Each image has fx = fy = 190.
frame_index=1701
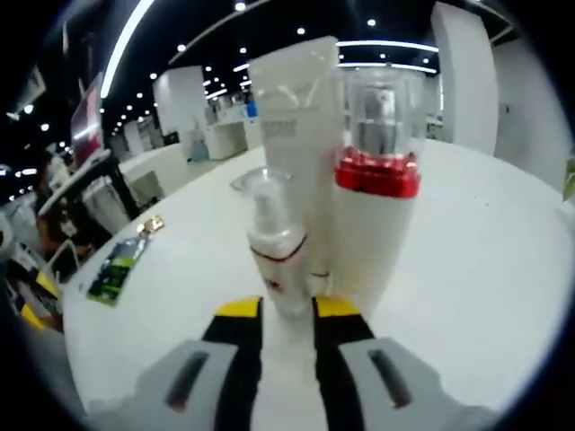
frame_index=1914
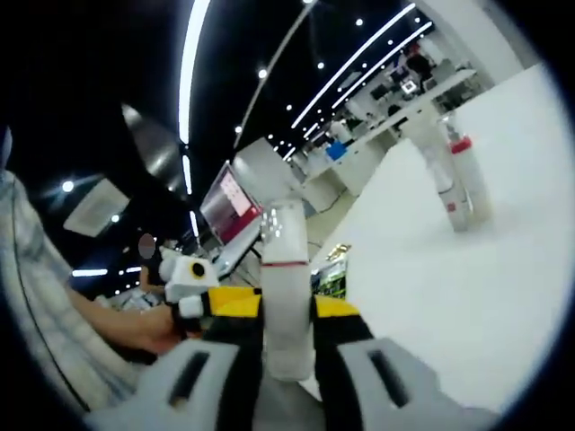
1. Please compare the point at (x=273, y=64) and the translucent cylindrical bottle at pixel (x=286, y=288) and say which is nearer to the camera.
translucent cylindrical bottle at pixel (x=286, y=288)
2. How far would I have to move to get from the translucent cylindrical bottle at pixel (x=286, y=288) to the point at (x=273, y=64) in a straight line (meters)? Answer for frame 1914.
3.247
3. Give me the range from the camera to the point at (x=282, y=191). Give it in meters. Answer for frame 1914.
4.549
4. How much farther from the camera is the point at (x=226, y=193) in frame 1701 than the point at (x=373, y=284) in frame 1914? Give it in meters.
0.083
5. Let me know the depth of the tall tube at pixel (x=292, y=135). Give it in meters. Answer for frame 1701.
0.089
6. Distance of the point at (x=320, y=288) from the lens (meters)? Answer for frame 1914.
0.399
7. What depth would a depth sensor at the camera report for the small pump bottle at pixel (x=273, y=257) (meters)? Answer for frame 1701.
0.097
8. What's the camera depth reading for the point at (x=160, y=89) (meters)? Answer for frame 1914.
1.488
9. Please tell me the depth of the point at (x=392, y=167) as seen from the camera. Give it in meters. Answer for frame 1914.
0.698
